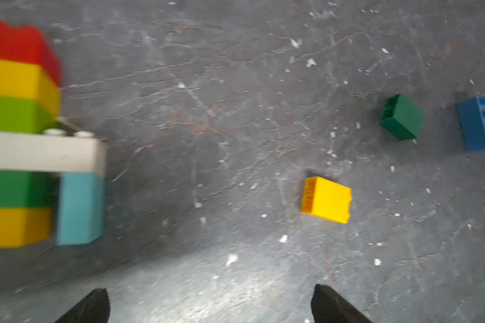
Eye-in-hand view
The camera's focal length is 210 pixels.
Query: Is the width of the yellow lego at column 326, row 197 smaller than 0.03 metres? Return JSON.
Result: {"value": false}
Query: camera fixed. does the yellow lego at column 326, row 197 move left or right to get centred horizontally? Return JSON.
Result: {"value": "left"}
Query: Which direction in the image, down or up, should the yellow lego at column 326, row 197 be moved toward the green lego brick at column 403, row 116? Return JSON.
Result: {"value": "up"}
